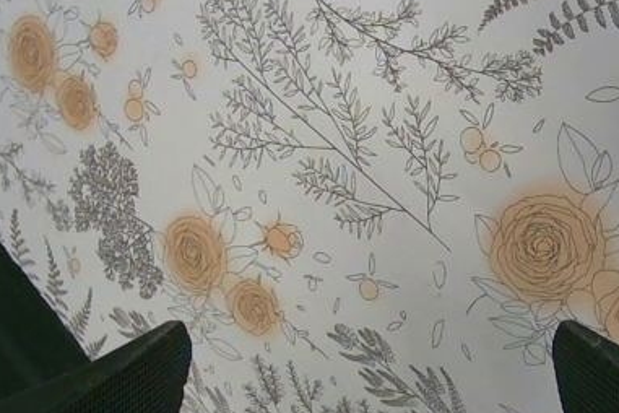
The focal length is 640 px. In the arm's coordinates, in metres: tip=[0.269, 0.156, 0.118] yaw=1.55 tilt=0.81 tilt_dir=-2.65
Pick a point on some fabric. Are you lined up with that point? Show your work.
Fabric: at (363, 116)
Going straight down, the gripper lands at: (502, 258)
Gap right in the picture ≈ -0.059 m
Gap up in the picture ≈ 0.053 m
Picture right, in the arm's axes = (cos(yaw), sin(yaw)) = (cos(1.55), sin(1.55)) = (0.021, 1.000)
Picture up, in the arm's axes = (-sin(yaw), cos(yaw)) = (-1.000, 0.021)
Move = gap right × picture right + gap up × picture up = -0.059 × (0.021, 1.000) + 0.053 × (-1.000, 0.021) = (-0.054, -0.058) m
Goal = tip + move = (0.269, 0.156) + (-0.054, -0.058) = (0.215, 0.098) m
Distance to move = √((-0.054)² + (-0.058)²) = 0.079 m
Lined up (within 0.02 m)? 0.079 ≥ 0.02, so no
